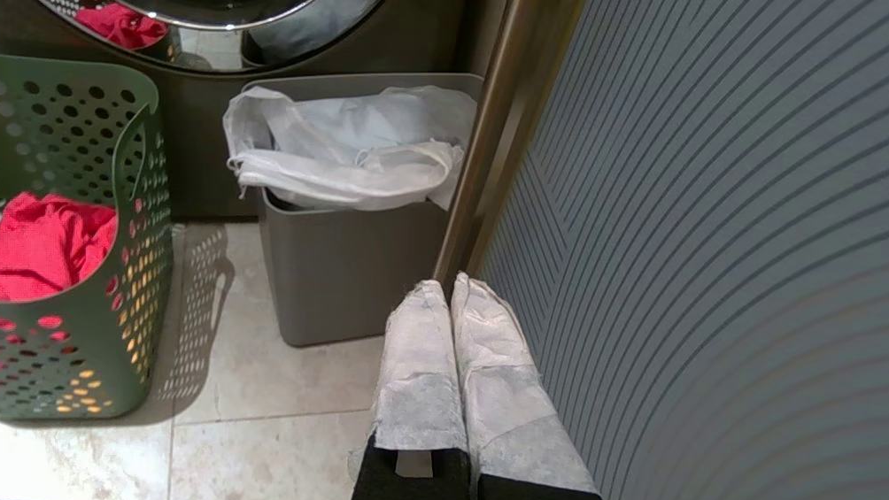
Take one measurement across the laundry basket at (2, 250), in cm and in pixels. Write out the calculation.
Physical size ≈ 44.9 cm
Edge pixels: (2, 57), (2, 419)
Size in the image = 419 - 57 = 362 px
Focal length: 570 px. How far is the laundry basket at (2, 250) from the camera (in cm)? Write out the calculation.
Depth = focal length · physical size / size in the image = 570 · 44.9 / 362 = 70.7 cm
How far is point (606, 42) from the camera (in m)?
0.394
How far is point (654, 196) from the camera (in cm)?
35.3
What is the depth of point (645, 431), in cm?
37.2
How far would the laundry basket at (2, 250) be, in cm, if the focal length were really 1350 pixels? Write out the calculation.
Depth = focal length · physical size / size in the image = 1350 · 44.9 / 362 = 167.4 cm
